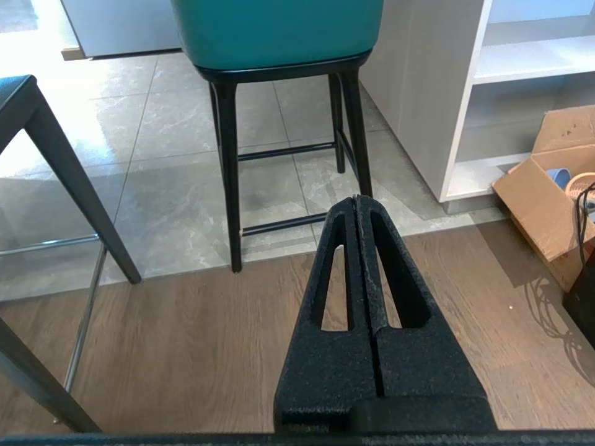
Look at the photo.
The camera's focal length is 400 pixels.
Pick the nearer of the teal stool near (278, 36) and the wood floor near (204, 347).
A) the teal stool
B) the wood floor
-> A) the teal stool
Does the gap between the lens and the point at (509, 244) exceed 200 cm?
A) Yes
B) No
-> B) No
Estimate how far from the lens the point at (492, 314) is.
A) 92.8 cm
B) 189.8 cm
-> A) 92.8 cm
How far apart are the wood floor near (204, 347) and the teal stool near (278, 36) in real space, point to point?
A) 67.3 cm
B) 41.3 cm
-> A) 67.3 cm
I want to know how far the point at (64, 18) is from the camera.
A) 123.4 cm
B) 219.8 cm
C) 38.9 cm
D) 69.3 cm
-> B) 219.8 cm
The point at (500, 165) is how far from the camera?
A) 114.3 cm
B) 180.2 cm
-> A) 114.3 cm
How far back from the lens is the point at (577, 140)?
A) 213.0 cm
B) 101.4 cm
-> B) 101.4 cm
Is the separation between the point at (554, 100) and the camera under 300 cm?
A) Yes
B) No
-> A) Yes
